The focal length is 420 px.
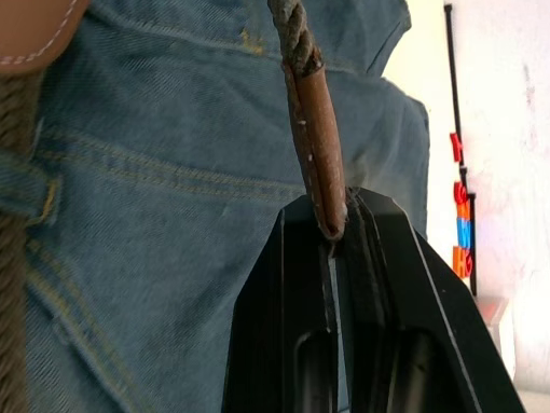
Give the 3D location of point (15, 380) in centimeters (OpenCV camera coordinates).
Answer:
(-7.5, 5.0, 12.8)

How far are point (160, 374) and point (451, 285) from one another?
145mm

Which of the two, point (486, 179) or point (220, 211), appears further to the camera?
point (486, 179)

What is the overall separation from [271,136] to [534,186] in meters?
0.520

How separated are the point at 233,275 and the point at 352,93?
17.4 centimetres

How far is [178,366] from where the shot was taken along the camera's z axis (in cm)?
18.4

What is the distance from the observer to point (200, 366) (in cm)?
19.5

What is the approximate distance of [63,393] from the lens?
5.70 inches

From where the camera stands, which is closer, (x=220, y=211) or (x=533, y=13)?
(x=220, y=211)

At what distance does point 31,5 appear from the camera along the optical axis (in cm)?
10.5

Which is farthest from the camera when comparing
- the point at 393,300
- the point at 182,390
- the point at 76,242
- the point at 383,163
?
the point at 383,163

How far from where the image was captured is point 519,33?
22.17 inches

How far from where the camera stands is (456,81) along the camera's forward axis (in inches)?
24.46

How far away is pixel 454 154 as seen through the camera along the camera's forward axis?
24.20 inches

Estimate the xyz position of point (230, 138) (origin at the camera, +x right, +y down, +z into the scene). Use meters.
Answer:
(-0.022, -0.034, 0.211)

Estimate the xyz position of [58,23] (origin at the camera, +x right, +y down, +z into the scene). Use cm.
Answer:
(-5.7, -4.8, 11.1)

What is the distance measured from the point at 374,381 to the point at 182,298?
13.4 centimetres

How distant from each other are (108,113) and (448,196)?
52.2 cm

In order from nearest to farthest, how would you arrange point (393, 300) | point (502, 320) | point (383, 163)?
point (393, 300) → point (383, 163) → point (502, 320)

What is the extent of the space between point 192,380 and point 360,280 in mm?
149

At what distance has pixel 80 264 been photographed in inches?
5.90

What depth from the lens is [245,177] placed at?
22.1 centimetres
